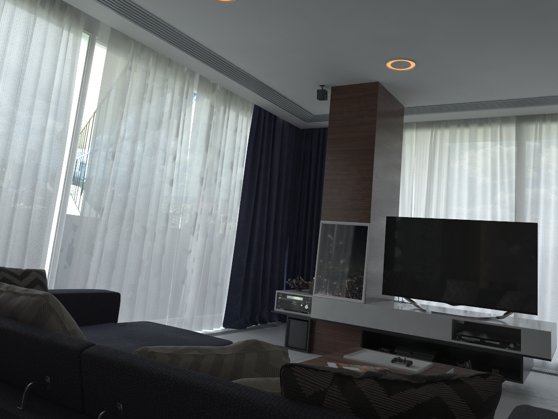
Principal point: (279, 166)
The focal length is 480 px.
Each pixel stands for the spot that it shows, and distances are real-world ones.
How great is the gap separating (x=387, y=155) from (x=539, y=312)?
218 centimetres

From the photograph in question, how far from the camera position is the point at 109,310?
3.24 m

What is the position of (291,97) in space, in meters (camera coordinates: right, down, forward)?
(0.13, -0.76, 5.29)

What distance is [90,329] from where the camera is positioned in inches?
111

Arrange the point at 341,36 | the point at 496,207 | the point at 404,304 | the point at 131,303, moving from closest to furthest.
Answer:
1. the point at 341,36
2. the point at 131,303
3. the point at 404,304
4. the point at 496,207

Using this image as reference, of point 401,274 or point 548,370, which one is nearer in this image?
point 401,274

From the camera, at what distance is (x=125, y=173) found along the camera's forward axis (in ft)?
13.5

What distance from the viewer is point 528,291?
3.71 metres

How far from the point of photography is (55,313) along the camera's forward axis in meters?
1.40

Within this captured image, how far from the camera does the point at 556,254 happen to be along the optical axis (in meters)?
4.78

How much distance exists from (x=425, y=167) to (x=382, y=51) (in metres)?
2.24

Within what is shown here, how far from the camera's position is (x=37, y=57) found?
3.52 meters

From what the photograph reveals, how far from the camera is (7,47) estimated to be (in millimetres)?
3326

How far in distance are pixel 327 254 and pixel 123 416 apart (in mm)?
3496

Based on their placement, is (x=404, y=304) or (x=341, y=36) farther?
(x=404, y=304)

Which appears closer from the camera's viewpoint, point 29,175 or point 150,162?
point 29,175

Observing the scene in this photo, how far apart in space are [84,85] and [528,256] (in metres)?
3.80

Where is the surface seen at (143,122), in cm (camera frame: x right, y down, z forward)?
(-122, -39, 431)

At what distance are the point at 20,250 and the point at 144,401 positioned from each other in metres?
2.78

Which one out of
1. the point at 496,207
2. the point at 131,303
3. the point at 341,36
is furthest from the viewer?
the point at 496,207

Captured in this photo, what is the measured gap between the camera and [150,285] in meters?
4.37

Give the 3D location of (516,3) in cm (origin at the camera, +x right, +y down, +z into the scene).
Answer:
(149, -103, 303)

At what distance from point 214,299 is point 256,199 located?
4.20ft
